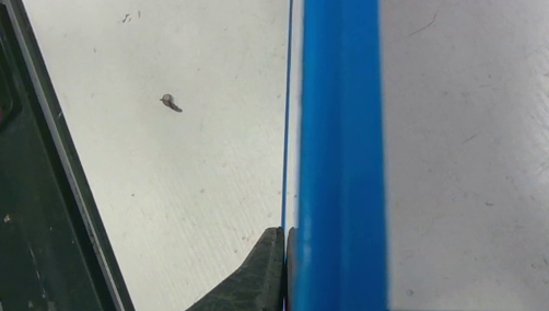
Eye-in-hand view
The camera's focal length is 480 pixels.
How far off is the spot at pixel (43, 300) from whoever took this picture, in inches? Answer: 17.2 inches
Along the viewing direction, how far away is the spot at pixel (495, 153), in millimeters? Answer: 239 millimeters
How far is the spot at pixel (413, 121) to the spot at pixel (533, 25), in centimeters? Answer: 7.6 centimeters
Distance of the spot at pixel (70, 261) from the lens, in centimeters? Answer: 42.0 centimeters
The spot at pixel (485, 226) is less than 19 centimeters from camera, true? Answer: No
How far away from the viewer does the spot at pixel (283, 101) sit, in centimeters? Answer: 31.5 centimeters
